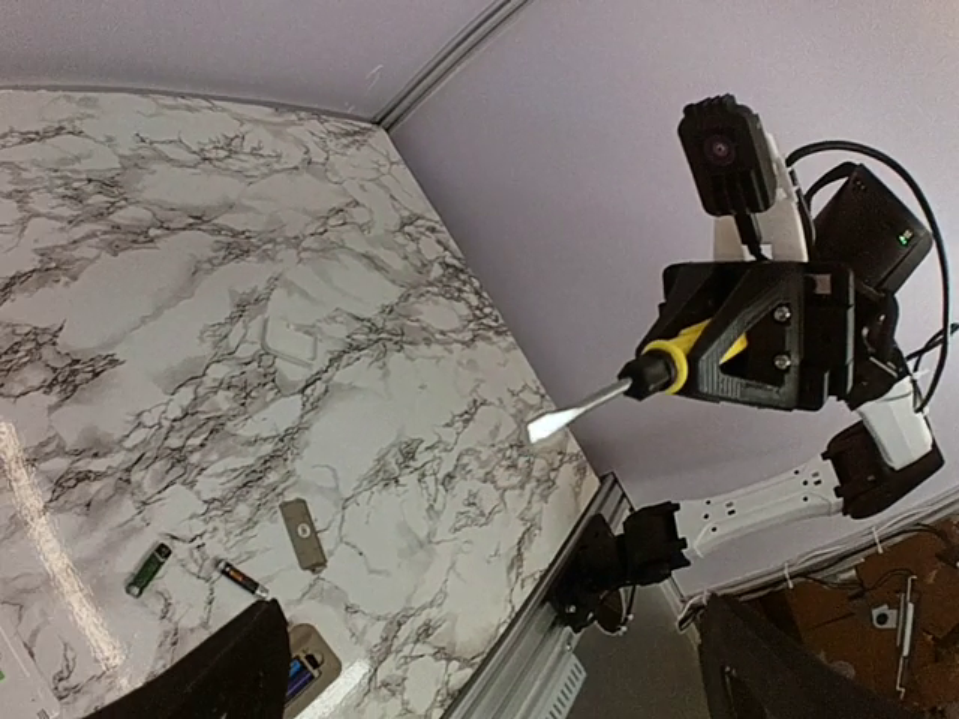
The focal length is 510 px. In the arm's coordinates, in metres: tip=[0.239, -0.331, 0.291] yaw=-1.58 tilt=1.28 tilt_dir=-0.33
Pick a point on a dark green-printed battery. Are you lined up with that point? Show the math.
Dark green-printed battery: at (161, 553)
Spot straight below the gripper: (170, 663)
Error right in the image ~ -0.026 m
Error up in the image ~ 0.069 m
Image right, in the arm's axes = (cos(yaw), sin(yaw)) = (cos(-1.58), sin(-1.58)) = (-0.009, -1.000)
Image up, in the arm's axes = (-sin(yaw), cos(yaw)) = (1.000, -0.009)
Move = error right * image right + error up * image up = -0.026 * (-0.009, -1.000) + 0.069 * (1.000, -0.009) = (0.069, 0.025) m
Goal = tip + move = (0.239, -0.331) + (0.069, 0.025) = (0.308, -0.306) m
Distance to move = sqrt(0.069**2 + 0.025**2) = 0.073 m
Lined up (within 0.02 m)? 0.073 >= 0.02, so no
